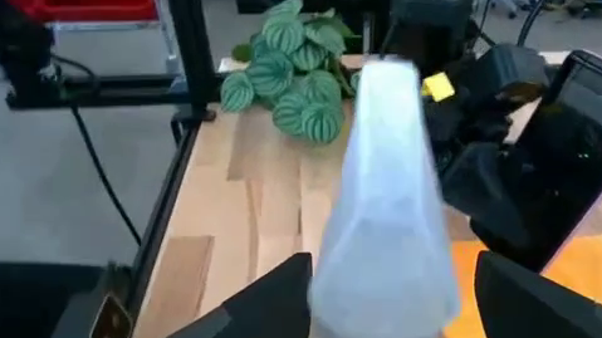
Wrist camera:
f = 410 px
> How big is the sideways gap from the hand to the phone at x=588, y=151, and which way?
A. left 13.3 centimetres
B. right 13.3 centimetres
B
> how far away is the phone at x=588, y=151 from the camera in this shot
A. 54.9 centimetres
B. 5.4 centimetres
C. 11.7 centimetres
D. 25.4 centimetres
D
